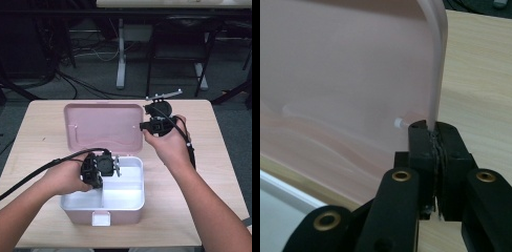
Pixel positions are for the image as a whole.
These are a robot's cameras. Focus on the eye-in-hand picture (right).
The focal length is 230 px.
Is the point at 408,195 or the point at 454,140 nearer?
the point at 408,195

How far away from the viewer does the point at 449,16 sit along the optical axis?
0.418 meters

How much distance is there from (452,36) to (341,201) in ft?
1.070

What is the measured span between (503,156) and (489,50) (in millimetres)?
183

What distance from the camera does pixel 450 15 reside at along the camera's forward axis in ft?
1.374

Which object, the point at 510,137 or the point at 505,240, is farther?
the point at 510,137

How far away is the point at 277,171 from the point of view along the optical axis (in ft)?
1.183

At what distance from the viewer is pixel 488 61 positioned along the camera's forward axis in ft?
1.161

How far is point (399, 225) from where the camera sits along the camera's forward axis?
0.053 meters

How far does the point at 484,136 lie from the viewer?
0.998 feet

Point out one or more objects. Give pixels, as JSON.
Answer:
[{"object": "pink lid", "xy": [320, 79]}]

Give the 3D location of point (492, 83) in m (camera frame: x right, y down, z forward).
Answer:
(0.164, -0.066, 0.335)

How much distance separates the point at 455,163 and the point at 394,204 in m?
0.027

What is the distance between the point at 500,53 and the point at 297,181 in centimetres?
37.2

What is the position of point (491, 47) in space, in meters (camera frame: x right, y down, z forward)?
(0.177, -0.131, 0.364)

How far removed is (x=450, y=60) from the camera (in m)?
0.373

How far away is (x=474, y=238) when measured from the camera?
0.068 meters
